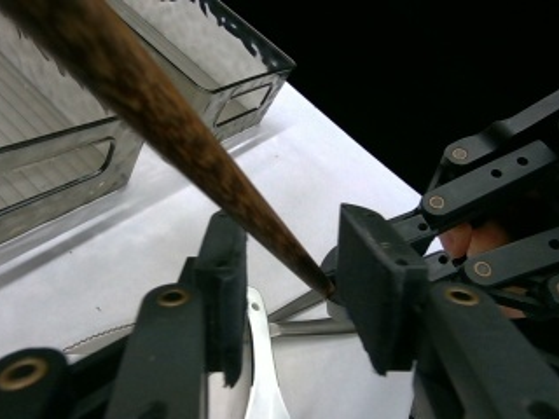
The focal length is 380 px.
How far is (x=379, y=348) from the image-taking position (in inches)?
3.09

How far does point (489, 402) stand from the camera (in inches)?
1.91

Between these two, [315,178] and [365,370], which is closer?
[365,370]

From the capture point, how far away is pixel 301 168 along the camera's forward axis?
0.409m

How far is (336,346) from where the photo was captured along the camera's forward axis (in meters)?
0.281

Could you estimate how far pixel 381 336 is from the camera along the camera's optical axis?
0.253 feet

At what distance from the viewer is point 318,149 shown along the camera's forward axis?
0.452 m

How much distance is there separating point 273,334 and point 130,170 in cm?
14.8

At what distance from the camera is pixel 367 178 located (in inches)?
18.44

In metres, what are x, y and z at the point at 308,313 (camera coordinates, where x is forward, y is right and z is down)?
(0.286, 0.021, 0.078)

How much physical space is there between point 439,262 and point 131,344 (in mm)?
101

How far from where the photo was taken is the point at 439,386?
0.067 metres

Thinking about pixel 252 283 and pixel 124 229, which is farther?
pixel 252 283

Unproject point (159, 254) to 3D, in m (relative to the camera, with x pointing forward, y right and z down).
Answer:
(0.253, -0.081, 0.030)

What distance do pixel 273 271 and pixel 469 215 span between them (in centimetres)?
18.2

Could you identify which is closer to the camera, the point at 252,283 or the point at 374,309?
the point at 374,309

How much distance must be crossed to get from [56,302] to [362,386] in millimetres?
208

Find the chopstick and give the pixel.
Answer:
[154, 112]
